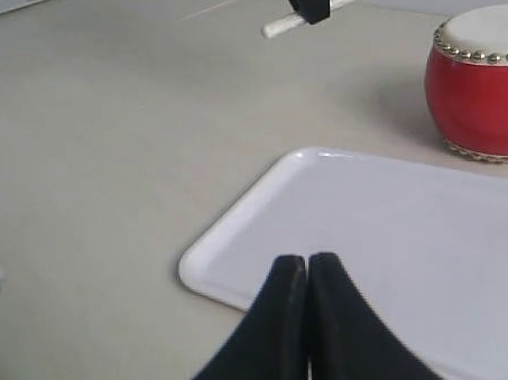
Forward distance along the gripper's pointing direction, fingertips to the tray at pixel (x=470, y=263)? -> roughly 0.228m
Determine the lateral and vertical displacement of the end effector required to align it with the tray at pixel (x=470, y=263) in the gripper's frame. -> right 0.120m / down 0.140m
